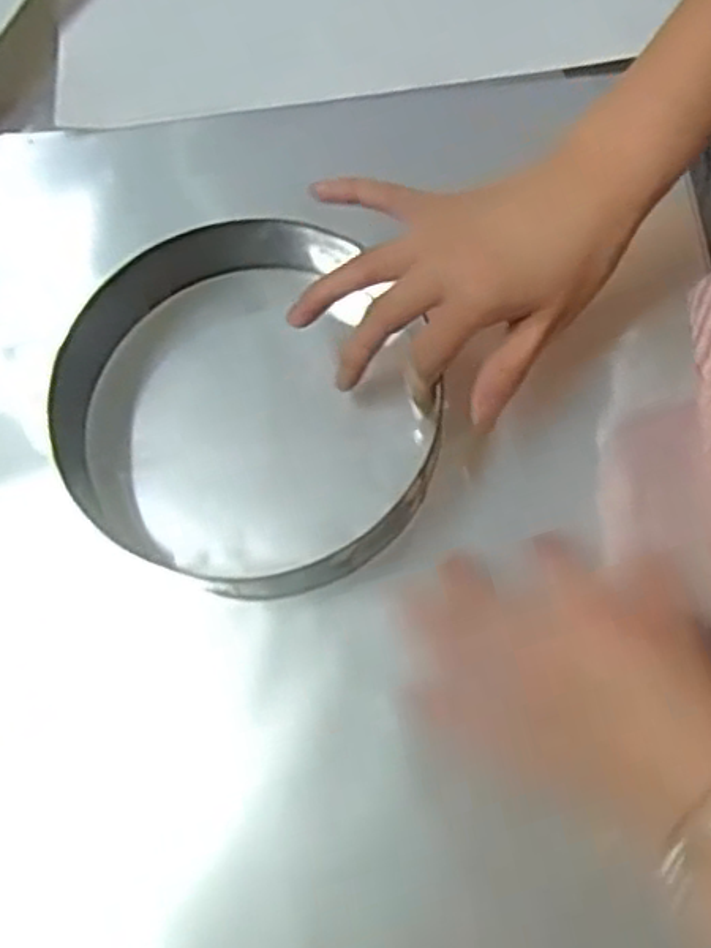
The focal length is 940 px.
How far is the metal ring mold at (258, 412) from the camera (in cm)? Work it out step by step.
Edges: (45, 405), (444, 405)
Physical span ≈ 19.8 cm
Apparent span = 444 − 45 = 399 px
Distance = focal length × physical span / apparent span = 940 × 19.8 / 399 = 46.6 cm
